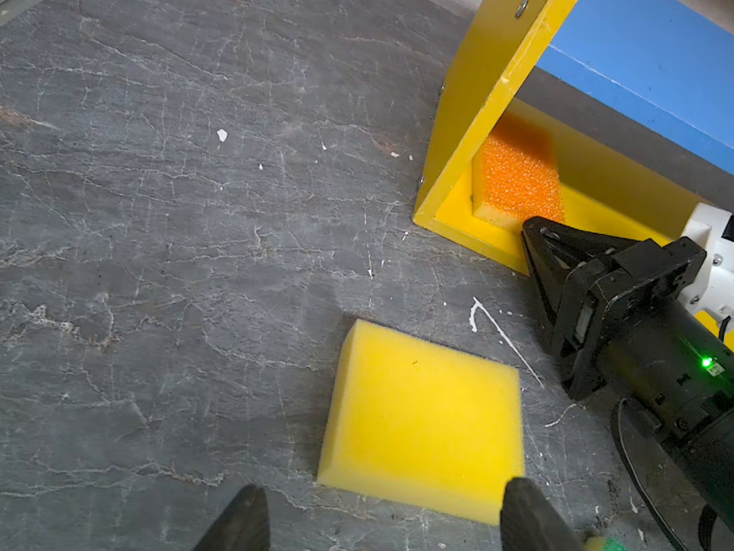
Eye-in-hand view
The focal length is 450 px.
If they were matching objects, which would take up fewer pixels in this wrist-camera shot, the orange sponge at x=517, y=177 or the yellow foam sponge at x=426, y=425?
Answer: The orange sponge
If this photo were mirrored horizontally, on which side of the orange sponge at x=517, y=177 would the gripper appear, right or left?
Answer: Right
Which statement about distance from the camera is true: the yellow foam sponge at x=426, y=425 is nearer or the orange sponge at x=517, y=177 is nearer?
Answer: The yellow foam sponge is nearer
